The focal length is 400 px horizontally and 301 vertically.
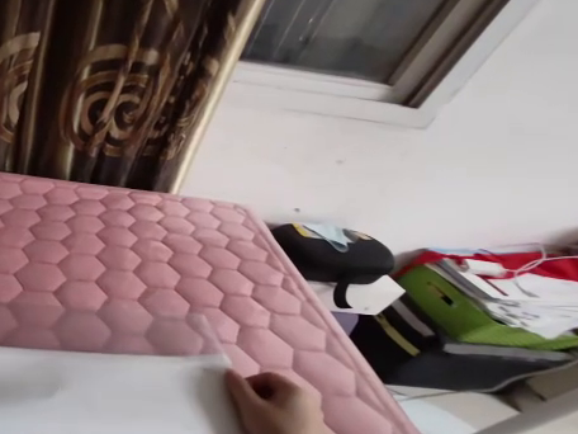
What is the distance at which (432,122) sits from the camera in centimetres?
119.2

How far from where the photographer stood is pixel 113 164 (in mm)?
736

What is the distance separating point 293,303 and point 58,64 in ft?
2.08

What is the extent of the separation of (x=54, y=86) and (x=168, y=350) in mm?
592

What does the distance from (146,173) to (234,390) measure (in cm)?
55.3

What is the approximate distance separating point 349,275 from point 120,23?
3.038ft

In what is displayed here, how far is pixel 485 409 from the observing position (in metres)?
1.65

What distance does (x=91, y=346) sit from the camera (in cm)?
41.8

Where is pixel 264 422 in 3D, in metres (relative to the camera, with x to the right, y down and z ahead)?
(-0.023, 0.231, 0.388)

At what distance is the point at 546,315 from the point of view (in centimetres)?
152.7

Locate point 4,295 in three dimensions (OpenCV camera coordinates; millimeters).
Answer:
(-323, 137, 415)

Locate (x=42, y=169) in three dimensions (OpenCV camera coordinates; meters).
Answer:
(-0.477, -0.130, 0.730)

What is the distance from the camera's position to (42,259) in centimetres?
50.0

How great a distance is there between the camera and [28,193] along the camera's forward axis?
2.063 feet

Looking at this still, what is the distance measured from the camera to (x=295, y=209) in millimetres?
1257

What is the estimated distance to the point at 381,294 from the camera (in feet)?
4.30
